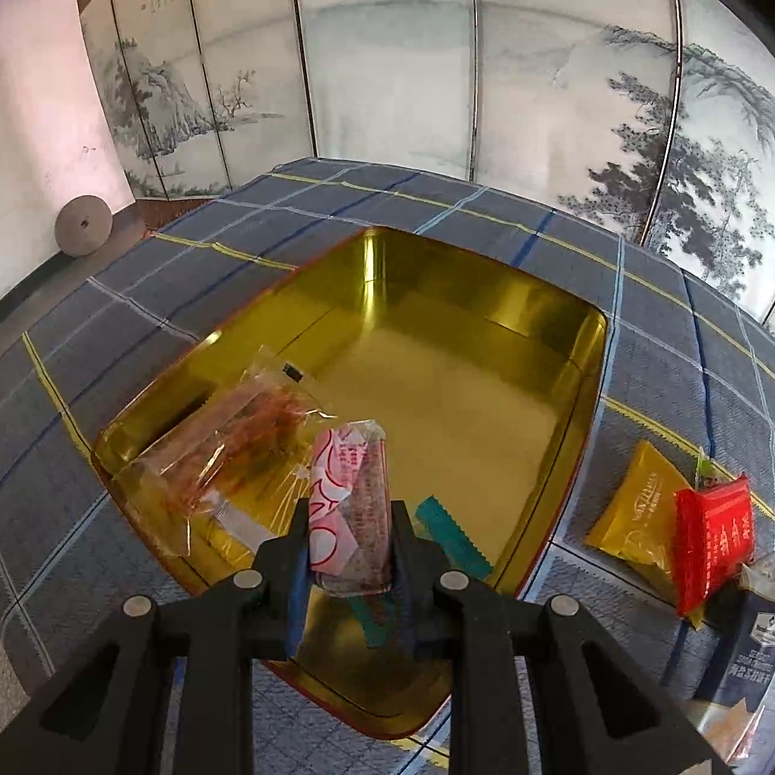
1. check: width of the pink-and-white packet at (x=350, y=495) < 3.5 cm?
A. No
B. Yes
B
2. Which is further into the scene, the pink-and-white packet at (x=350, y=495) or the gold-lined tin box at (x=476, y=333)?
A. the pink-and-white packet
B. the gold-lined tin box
B
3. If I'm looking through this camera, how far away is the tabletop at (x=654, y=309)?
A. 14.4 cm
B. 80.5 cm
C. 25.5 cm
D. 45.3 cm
C
